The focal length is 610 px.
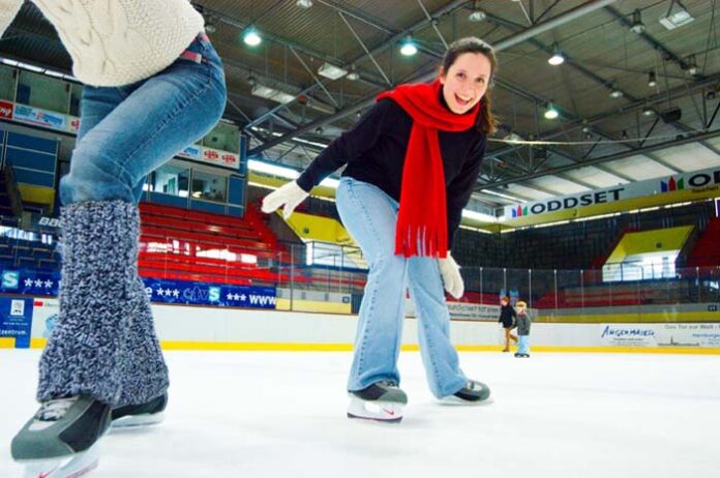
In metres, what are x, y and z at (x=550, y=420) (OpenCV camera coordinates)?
(0.55, 0.53, 1.77)

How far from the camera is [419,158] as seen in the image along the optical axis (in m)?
1.90

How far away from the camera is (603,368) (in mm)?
5168

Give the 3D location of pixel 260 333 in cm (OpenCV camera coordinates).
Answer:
(-163, 154, 995)

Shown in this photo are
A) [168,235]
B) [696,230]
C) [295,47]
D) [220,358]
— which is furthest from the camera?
[696,230]

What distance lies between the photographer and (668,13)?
32.8 feet

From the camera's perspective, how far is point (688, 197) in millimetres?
19172

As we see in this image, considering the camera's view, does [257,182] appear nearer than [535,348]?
No

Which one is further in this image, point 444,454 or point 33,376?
point 33,376

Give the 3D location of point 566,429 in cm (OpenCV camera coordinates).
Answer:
(54, 50, 159)

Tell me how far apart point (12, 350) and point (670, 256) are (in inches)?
753

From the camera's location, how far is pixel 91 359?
0.99 metres

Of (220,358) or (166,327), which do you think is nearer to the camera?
(220,358)

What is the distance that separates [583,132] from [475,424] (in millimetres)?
17063

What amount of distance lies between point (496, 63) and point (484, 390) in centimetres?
112

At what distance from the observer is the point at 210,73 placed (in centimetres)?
131

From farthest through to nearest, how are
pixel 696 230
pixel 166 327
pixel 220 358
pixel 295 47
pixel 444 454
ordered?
pixel 696 230 → pixel 295 47 → pixel 166 327 → pixel 220 358 → pixel 444 454

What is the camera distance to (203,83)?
1289mm

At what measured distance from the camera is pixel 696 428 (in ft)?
5.34

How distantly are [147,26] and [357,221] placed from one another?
39.0 inches

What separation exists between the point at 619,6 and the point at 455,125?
10710 mm

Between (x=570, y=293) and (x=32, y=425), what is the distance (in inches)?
524

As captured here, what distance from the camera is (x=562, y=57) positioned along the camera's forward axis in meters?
11.5
